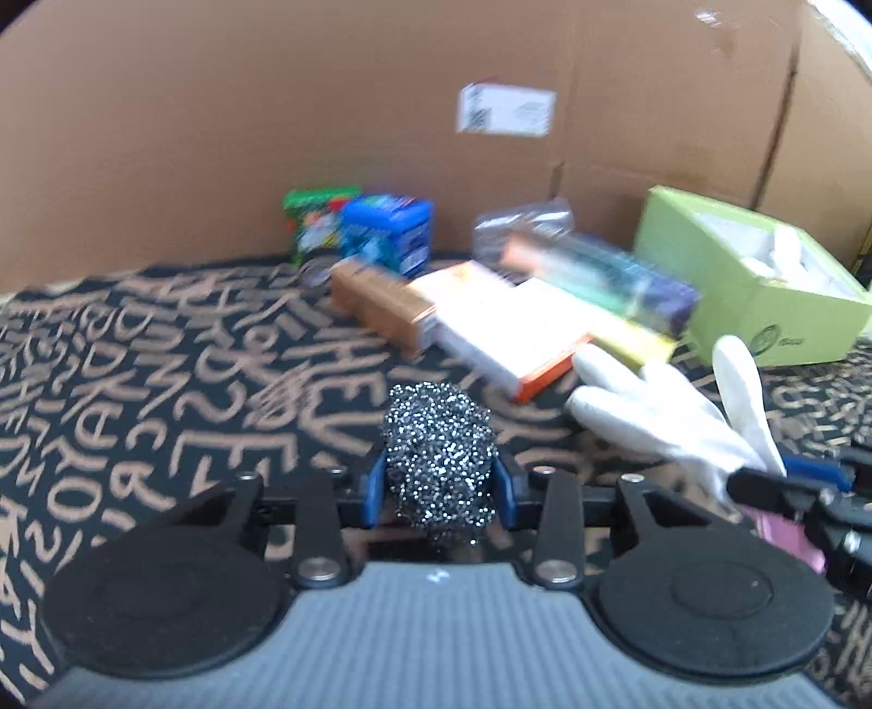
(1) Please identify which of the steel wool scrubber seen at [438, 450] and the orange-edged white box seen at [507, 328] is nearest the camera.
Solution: The steel wool scrubber, it seems.
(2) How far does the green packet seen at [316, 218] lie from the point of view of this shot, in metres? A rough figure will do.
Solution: Estimated at 0.31 metres.
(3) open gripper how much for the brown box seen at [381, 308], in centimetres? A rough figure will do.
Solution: I'd estimate 4 centimetres.
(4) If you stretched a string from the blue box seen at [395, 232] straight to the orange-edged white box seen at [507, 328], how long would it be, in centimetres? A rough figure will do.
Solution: I get 11 centimetres.
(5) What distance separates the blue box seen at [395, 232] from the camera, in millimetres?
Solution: 281 millimetres from the camera.
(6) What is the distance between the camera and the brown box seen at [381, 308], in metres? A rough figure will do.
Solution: The brown box seen at [381, 308] sits about 0.25 metres away.
